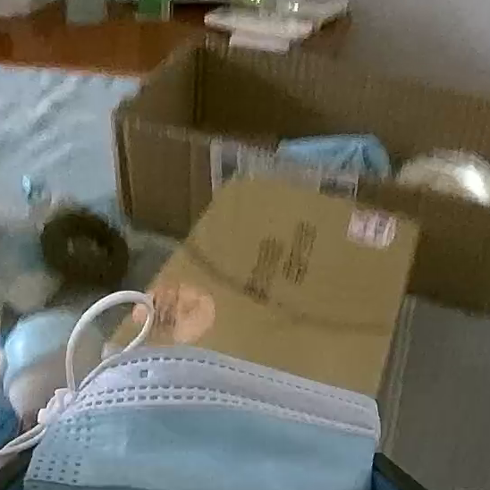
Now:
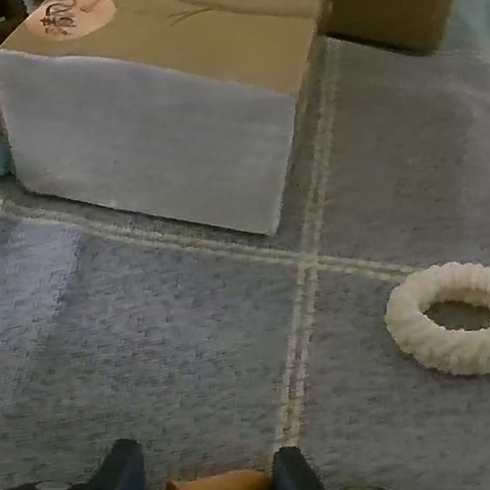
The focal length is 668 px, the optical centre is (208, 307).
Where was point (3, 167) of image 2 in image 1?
hidden
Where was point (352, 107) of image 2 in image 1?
[418, 381]
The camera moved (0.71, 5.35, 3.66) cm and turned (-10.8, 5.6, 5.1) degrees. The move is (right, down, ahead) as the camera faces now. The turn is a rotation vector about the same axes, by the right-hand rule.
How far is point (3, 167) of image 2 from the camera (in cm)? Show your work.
Match in image 1: hidden, so can't triangulate
Estimated depth ≈ 22.7 cm
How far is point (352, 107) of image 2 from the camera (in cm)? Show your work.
Match in image 1: (418, 381)
Lens distortion: too large to triangulate
Estimated depth ≈ 26.6 cm
